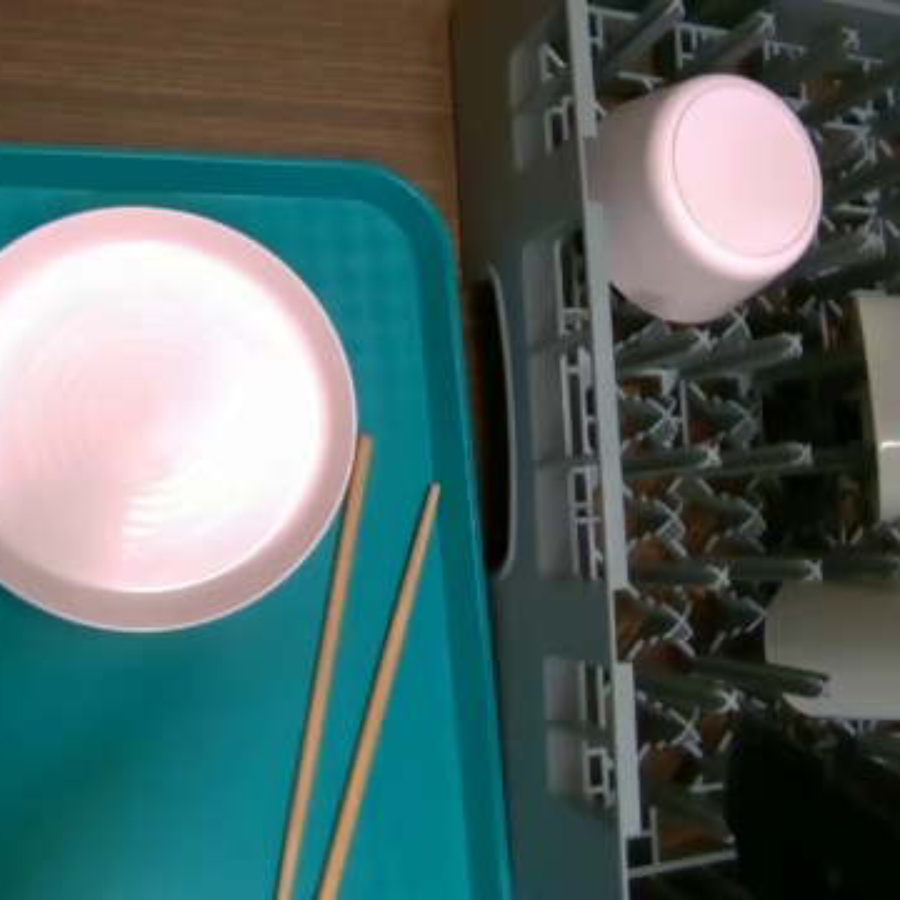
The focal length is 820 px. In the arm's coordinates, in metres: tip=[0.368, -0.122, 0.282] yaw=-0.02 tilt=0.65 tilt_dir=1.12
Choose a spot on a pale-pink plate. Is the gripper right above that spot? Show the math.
Pale-pink plate: pixel (138, 416)
Spot straight below the gripper: (149, 603)
Error right in the picture ≈ -0.008 m
Error up in the picture ≈ 0.083 m
Picture right, in the arm's axes = (cos(yaw), sin(yaw)) = (cos(-0.02), sin(-0.02)) = (1.000, -0.020)
Picture up, in the arm's axes = (-sin(yaw), cos(yaw)) = (0.020, 1.000)
Move = error right · picture right + error up · picture up = -0.008 · (1.000, -0.020) + 0.083 · (0.020, 1.000) = (-0.006, 0.083) m
Goal = tip + move = (0.368, -0.122) + (-0.006, 0.083) = (0.362, -0.039) m
Distance to move = √((-0.006)² + 0.083²) = 0.083 m
Lined up (within 0.02 m)? 0.083 ≥ 0.02, so no
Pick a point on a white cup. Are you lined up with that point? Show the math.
White cup: pixel (896, 643)
Spot straight below the gripper: (149, 603)
Error right in the picture ≈ 0.319 m
Error up in the picture ≈ -0.017 m
Picture right, in the arm's axes = (cos(yaw), sin(yaw)) = (cos(-0.02), sin(-0.02)) = (1.000, -0.020)
Picture up, in the arm's axes = (-sin(yaw), cos(yaw)) = (0.020, 1.000)
Move = error right · picture right + error up · picture up = 0.319 · (1.000, -0.020) + (-0.017) · (0.020, 1.000) = (0.319, -0.023) m
Goal = tip + move = (0.368, -0.122) + (0.319, -0.023) = (0.687, -0.145) m
Distance to move = √(0.319² + (-0.023)²) = 0.320 m
Lined up (within 0.02 m)? 0.320 ≥ 0.02, so no
